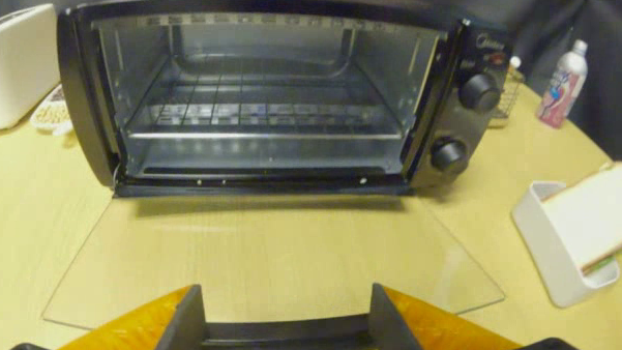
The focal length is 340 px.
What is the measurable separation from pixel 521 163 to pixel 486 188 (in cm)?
10.7

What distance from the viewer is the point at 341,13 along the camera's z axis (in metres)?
0.18

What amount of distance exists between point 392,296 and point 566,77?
544mm

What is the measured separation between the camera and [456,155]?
252mm

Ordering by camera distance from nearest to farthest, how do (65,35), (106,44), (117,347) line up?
(117,347), (65,35), (106,44)

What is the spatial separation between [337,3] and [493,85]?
0.13m

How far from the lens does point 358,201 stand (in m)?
0.29

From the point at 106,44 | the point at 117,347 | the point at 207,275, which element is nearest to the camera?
the point at 117,347

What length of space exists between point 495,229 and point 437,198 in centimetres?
6.9

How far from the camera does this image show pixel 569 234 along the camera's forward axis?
10.29 inches

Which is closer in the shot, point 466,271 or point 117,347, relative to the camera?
point 117,347

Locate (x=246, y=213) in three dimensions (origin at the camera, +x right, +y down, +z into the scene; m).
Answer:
(-0.050, 0.035, 0.263)

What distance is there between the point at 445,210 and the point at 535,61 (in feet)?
2.54

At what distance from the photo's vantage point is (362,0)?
0.17 metres

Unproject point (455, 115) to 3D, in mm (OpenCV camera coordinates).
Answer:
(110, -50, 236)

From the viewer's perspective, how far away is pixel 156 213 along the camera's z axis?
0.807 feet

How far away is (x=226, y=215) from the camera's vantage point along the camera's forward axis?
25.8 cm

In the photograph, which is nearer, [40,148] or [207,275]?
[207,275]

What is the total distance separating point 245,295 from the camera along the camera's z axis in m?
0.21

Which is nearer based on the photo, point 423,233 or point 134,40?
point 134,40

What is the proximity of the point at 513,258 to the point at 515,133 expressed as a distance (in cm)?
27.7

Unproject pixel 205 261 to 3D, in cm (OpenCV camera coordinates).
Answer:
(-7.3, 7.0, 22.3)

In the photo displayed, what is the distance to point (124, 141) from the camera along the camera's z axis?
0.715 ft
